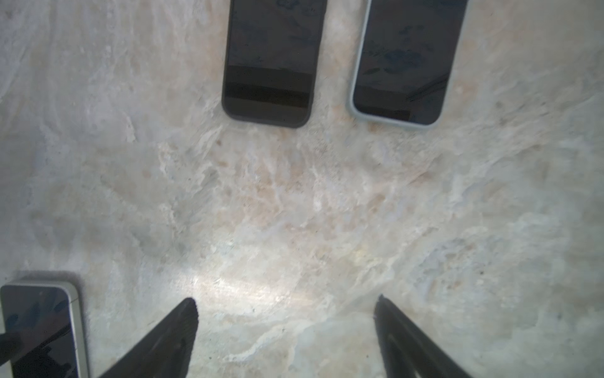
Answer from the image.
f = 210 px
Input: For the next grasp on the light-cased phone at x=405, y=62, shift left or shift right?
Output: right
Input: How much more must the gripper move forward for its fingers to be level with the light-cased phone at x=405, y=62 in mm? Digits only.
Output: 123
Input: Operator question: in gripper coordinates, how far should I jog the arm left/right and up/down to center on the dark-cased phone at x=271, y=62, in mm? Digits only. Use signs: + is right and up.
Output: [-9, 96]
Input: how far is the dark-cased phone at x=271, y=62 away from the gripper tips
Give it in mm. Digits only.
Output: 163
